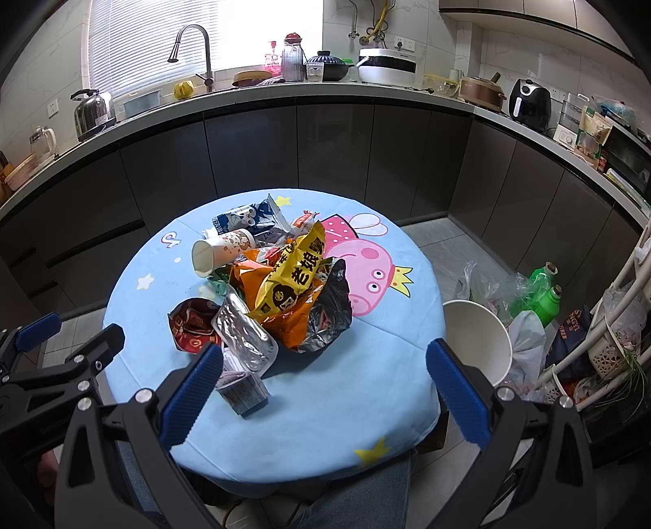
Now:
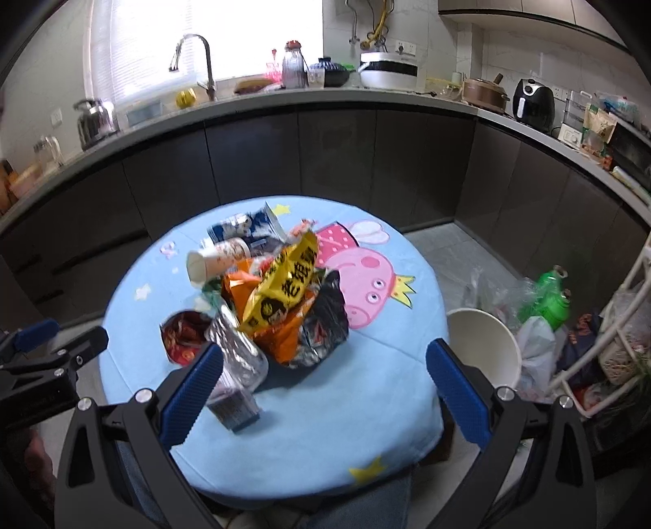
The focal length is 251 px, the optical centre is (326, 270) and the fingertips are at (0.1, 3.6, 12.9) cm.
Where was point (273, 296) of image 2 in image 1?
[285, 283]
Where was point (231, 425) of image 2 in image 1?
[241, 410]
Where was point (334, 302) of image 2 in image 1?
[337, 291]
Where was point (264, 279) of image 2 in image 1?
[275, 267]
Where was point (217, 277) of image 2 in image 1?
[222, 266]
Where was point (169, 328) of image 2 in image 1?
[177, 316]
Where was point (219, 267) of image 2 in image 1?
[227, 256]
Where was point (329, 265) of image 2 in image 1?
[333, 255]
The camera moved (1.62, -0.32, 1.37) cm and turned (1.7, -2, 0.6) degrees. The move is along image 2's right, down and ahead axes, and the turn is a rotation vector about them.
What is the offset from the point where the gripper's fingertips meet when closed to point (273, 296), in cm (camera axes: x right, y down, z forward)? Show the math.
Same point in image 1: (285, 283)
Lens distortion: small
Without the rotation = (285, 283) rotated by (-1.7, 2, -0.6) degrees = (294, 291)
Shift in x = 294 − 273 = 21 px
Pixels from centre = 294 − 326 = -32 px
Depth = (focal length × move right − pixels from centre × move ahead) / shift = (251 × 1.62 − (-32) × 1.37) / 21 = (406.62 − (-43.84)) / 21 = 450.46 / 21 = 21.5 cm
Right of the camera = (x − centre x) × depth / focal length = (273 − 326) × 21.5 / 251 = -4.5 cm
Down from the camera = (y − centre y) × depth / focal length = (296 − 270) × 21.5 / 251 = 2.2 cm
From the fingertips = (right, down, depth) − fingertips = (-4.5, 2.2, 21.5) − (0.1, 3.6, 12.9) = (-4.6, -1.4, 8.6) cm
Is that point where the fingertips would close? no
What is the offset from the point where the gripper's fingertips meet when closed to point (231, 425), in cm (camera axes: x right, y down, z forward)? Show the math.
Same point in image 1: (241, 410)
Lens distortion: too large to triangulate
Depth ≈ 19.8 cm
Right of the camera ≈ -9.3 cm
Down from the camera ≈ 15.1 cm
From the fingertips = (right, down, depth) − fingertips = (-9.3, 15.1, 19.8) − (0.1, 3.6, 12.9) = (-9.4, 11.5, 6.9) cm
Is that point where the fingertips would close? no
